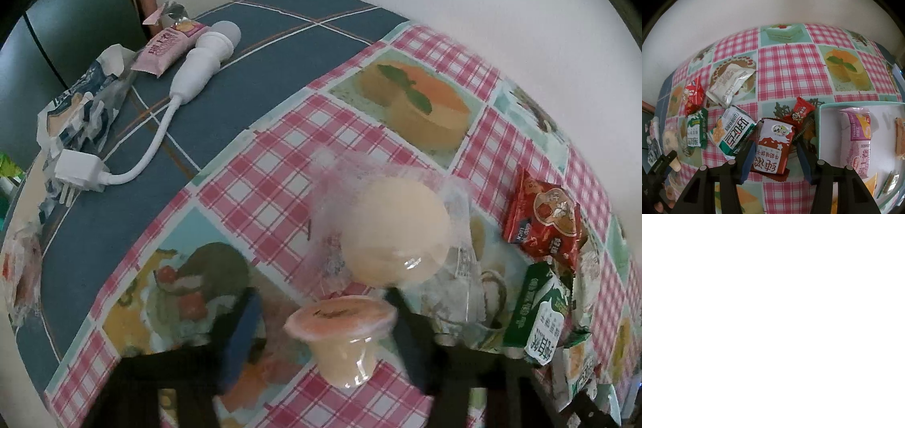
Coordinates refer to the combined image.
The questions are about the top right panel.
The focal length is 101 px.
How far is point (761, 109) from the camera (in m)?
0.152
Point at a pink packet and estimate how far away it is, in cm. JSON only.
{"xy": [857, 140], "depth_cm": 8.6}
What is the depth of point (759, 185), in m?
0.124
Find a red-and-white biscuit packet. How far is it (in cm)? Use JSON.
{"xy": [773, 146], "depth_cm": 11.3}
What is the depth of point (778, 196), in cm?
11.6
